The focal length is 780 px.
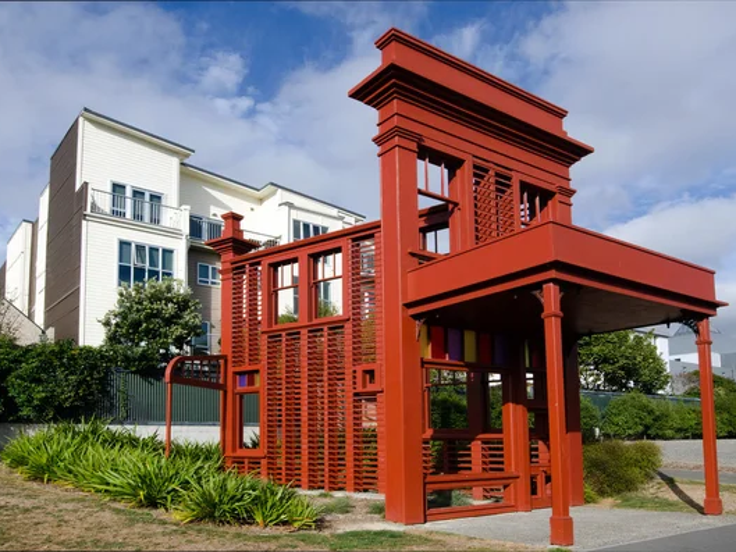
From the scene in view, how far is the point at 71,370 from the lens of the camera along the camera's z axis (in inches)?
789

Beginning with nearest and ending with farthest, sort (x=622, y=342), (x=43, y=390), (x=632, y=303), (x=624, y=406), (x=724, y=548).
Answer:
1. (x=724, y=548)
2. (x=632, y=303)
3. (x=43, y=390)
4. (x=624, y=406)
5. (x=622, y=342)

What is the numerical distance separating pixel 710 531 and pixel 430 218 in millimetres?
6653

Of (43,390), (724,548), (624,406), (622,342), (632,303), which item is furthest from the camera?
(622,342)

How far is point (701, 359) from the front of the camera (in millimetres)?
12659

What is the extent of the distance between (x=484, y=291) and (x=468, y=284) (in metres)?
0.29

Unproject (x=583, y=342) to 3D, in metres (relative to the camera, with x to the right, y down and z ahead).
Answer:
(10.82, 3.35, 39.04)

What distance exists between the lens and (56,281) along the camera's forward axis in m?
32.1

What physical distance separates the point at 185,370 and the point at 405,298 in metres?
6.51

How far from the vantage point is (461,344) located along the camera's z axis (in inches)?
514

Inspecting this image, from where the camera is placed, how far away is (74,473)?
13.0 m

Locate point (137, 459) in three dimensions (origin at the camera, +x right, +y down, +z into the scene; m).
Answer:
(-3.63, 2.89, 12.20)

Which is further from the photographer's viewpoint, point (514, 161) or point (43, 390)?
point (43, 390)

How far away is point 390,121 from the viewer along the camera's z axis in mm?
12362

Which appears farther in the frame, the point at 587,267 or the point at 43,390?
the point at 43,390

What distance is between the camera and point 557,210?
15.1m

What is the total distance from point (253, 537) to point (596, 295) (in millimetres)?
5803

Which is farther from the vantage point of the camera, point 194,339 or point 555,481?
point 194,339

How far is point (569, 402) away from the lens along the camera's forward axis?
14430 mm

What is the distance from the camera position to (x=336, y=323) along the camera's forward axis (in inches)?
553

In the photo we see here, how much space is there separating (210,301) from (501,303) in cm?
2375

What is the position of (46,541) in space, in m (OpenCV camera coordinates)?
(-3.65, 3.02, 8.81)

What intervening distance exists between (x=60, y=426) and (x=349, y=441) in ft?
21.1
